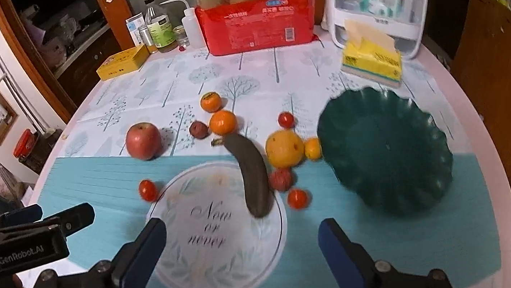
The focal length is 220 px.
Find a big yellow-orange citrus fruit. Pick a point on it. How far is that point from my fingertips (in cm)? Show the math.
Where the fingertips would meet: pixel (243, 220), depth ~ 12.9 cm
Big yellow-orange citrus fruit: pixel (284, 147), depth ~ 28.3 cm
Forward = object depth - fingertip depth = 28.3 - 12.9 = 15.4 cm
Right of the fingertips ~ 5.4 cm
Down from the fingertips ~ -5.3 cm
Straight-line distance = sqrt(forward**2 + right**2 + down**2) = sqrt(15.4**2 + 5.4**2 + (-5.3)**2) = 17.2 cm
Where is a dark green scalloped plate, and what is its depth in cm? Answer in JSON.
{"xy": [386, 150], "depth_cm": 29.0}
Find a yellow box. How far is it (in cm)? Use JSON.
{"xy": [128, 60], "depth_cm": 58.2}
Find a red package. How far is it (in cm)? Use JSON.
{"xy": [280, 21], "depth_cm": 44.8}
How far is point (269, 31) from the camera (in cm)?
47.5
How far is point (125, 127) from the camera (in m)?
0.444
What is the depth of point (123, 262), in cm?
7.4
